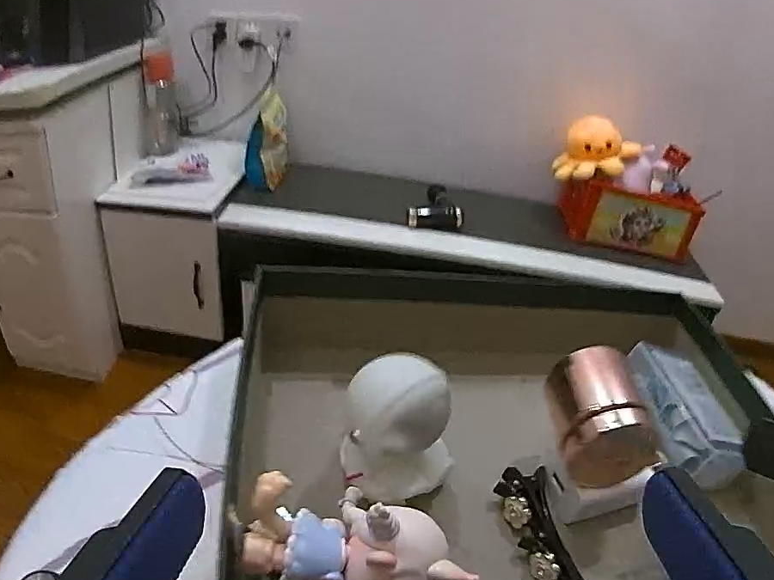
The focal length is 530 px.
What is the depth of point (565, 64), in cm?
117.6
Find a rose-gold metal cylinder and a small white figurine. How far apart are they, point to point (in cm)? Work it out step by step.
Rose-gold metal cylinder: at (601, 418), depth ≈ 21.8 cm
Small white figurine: at (396, 457), depth ≈ 21.0 cm
Offset across the image ≈ 8.9 cm
Depth offset = 21.8 - 21.0 = 0.8 cm
Total distance = sqrt(offset across the image^2 + depth offset^2) = sqrt(8.9^2 + 0.8^2) = 8.9 cm
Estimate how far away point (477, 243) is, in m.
1.12
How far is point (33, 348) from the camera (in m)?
1.07
